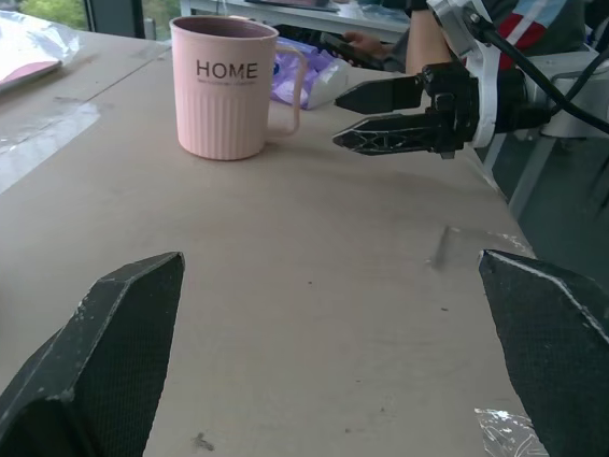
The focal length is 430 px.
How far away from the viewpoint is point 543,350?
0.254ft

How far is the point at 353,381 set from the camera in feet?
0.64

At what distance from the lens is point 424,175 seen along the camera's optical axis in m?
0.37

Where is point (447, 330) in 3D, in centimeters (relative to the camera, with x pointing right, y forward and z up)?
(7.6, 22.8, -5.5)

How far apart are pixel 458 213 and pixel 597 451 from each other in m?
0.28

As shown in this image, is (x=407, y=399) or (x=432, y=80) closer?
(x=407, y=399)

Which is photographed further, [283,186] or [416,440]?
[283,186]

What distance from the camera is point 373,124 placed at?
0.32 metres

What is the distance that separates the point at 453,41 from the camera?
31.0 cm

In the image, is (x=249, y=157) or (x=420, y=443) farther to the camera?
(x=249, y=157)

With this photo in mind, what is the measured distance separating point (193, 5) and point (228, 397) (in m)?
1.44

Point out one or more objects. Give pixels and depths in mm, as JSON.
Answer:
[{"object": "mug", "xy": [225, 87], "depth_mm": 320}]

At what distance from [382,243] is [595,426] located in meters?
0.22

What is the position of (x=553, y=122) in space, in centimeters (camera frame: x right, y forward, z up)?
(18.8, 32.5, 8.1)

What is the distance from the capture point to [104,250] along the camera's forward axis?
9.57 inches

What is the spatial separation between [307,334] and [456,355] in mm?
76

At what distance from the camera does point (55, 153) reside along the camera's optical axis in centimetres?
33.7

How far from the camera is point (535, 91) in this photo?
314 mm
